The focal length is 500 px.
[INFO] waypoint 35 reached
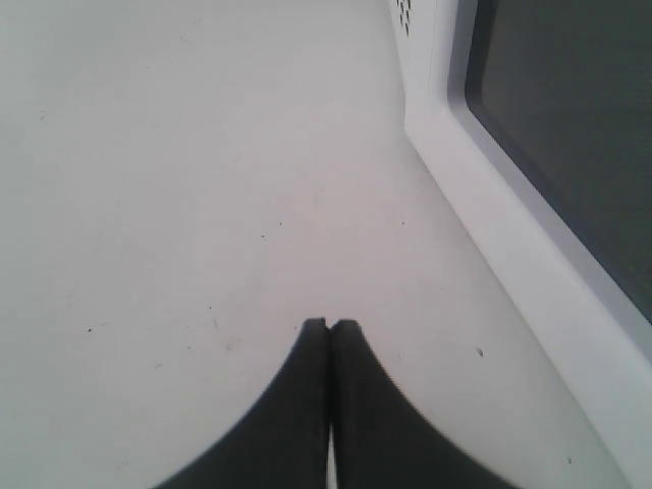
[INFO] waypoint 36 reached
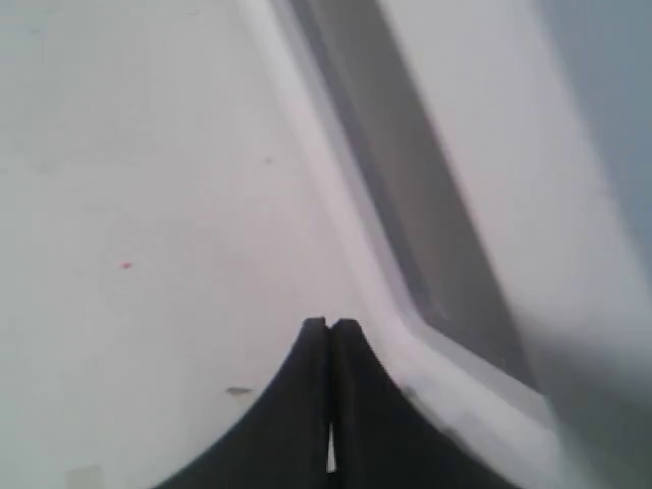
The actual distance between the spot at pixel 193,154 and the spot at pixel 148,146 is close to 2.7 cm.
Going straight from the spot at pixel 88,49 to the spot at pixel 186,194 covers 10.5 cm.
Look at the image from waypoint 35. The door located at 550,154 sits 22.1 cm from the camera.
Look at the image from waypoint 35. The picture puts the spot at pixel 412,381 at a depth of 24.5 cm.
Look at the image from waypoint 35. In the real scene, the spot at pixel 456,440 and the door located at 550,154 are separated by 13.2 cm, point to point.
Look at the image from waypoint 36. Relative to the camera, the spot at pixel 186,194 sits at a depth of 32.2 cm.
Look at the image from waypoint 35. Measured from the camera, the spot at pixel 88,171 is 38.4 cm away.
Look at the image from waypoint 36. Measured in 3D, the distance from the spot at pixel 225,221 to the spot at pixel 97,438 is 15.2 cm.
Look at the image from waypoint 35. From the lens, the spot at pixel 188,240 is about 32.4 cm away.
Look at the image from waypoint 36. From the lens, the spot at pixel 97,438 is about 30.7 cm away.
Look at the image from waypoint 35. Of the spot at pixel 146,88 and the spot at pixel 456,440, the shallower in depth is the spot at pixel 456,440.
